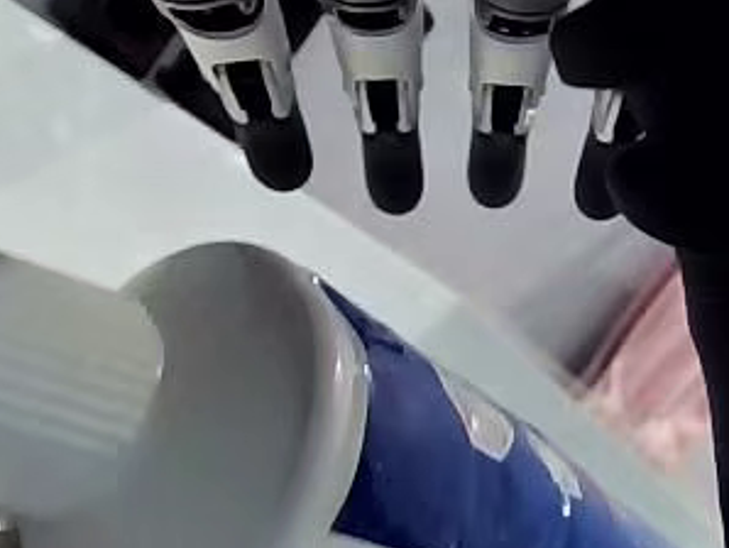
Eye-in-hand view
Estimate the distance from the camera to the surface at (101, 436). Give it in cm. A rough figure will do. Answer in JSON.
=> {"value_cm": 8}
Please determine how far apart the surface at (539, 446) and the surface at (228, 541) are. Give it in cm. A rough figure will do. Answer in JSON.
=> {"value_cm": 7}
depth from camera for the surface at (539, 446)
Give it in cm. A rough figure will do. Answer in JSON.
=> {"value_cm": 13}
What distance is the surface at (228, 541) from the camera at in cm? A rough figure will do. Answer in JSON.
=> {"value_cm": 8}
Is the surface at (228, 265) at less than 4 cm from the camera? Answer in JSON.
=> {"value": false}
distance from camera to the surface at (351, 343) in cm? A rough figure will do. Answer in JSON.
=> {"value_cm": 8}
